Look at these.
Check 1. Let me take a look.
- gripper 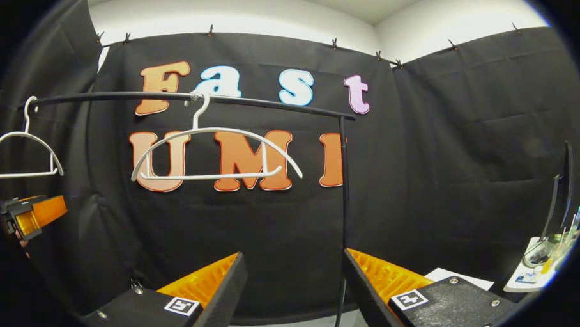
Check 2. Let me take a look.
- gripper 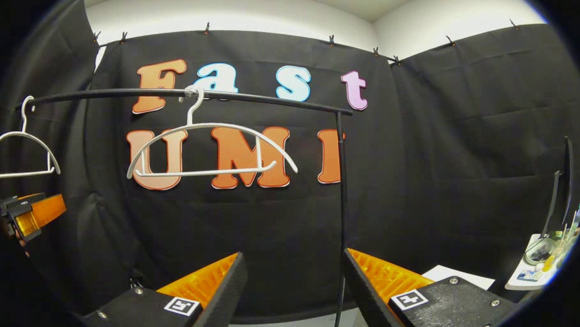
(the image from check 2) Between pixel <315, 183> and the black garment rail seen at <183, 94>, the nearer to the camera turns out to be the black garment rail seen at <183, 94>.
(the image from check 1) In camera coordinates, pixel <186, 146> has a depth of 0.909 m.
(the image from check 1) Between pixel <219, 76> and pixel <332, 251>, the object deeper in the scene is pixel <332, 251>.
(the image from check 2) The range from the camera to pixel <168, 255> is 0.850 m.
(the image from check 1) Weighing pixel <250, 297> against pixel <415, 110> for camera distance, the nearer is pixel <250, 297>.
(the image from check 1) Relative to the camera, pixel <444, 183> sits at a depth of 1.055 m.
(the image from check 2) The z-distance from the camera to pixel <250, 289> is 0.945 m.
